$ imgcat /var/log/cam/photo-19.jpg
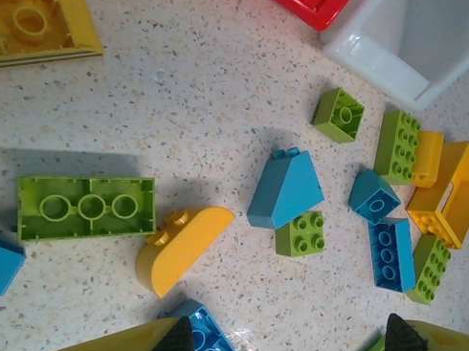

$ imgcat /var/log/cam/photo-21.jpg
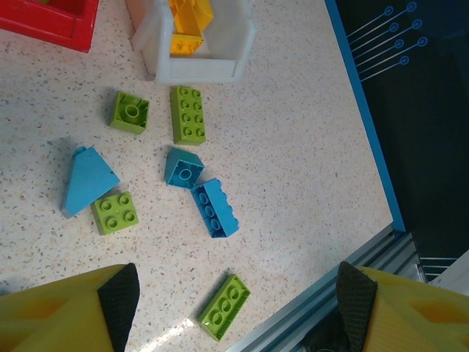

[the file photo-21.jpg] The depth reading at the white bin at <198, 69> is 12.5 in.
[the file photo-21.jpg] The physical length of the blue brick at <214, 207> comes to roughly 2.5 in.
